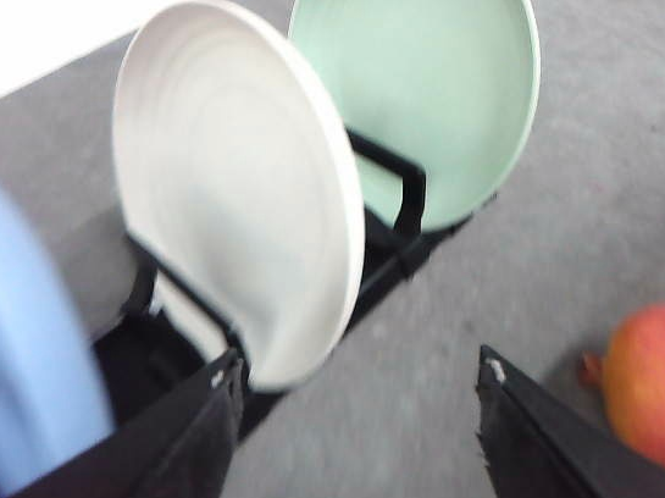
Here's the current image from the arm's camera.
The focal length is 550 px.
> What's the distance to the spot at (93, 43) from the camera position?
About 63.2cm
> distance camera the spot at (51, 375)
About 17.8cm
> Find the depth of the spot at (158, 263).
About 32.6cm
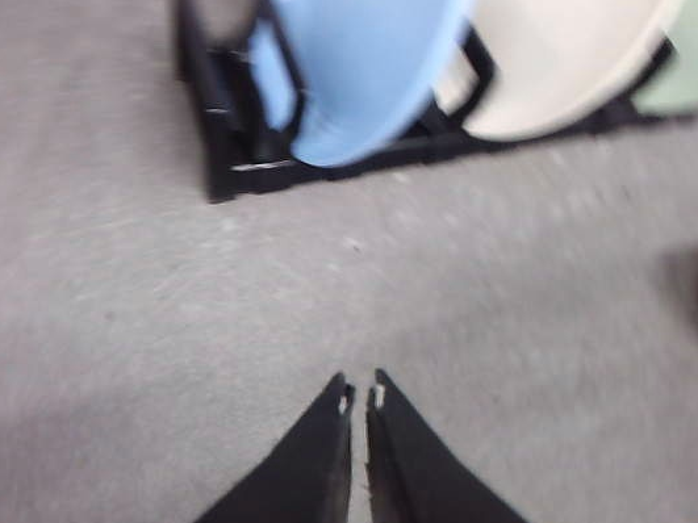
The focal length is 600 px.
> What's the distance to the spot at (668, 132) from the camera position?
About 48.7cm
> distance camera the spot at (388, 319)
About 35.5cm
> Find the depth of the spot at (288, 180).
About 38.2cm
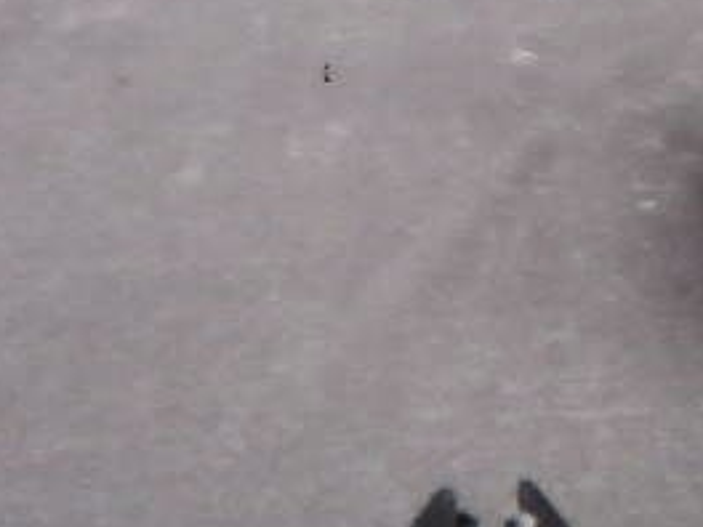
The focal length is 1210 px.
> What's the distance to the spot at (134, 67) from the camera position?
About 48.0cm
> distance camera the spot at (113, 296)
About 35.4cm
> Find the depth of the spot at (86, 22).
About 51.7cm
